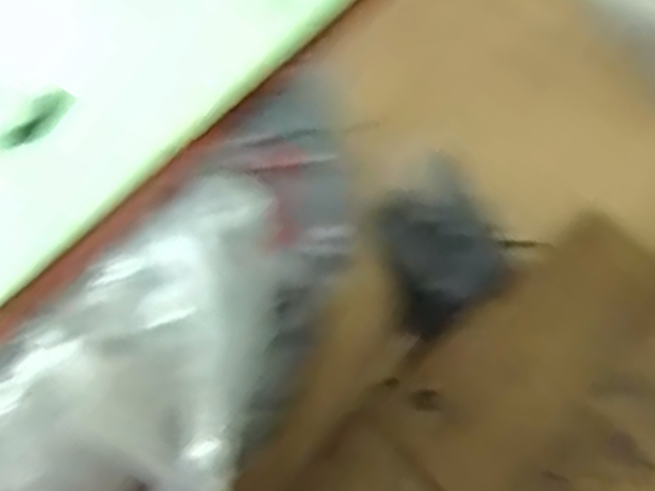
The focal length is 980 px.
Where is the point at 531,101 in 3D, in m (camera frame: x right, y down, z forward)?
(0.382, -0.270, 1.797)

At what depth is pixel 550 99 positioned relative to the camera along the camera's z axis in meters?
1.801

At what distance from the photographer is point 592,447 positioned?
1.363 metres

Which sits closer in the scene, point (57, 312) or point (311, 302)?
point (57, 312)

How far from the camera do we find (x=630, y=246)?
4.692ft

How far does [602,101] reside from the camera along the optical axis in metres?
1.804

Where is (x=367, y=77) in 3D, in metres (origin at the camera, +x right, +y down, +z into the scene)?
(0.072, -0.301, 1.744)

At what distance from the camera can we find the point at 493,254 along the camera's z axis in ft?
5.160

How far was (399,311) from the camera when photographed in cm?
169.1

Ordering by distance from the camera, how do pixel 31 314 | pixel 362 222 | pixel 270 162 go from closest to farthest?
pixel 31 314, pixel 270 162, pixel 362 222

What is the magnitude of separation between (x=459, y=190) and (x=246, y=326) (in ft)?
2.271

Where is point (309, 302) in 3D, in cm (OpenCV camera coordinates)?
(-2.0, 6.9, 119.5)

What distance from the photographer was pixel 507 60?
1.798 metres

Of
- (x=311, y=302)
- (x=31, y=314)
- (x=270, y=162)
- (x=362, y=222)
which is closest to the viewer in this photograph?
(x=31, y=314)

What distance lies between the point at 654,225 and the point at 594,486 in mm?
581

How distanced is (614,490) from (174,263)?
0.738 meters

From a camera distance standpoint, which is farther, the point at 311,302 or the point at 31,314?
the point at 311,302

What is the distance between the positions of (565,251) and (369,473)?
1.446 feet

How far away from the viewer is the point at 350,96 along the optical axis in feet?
5.701

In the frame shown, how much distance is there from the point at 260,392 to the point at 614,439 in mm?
553

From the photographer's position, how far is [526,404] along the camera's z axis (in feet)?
4.557

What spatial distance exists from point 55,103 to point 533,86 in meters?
1.025

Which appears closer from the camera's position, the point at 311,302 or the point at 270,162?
the point at 270,162
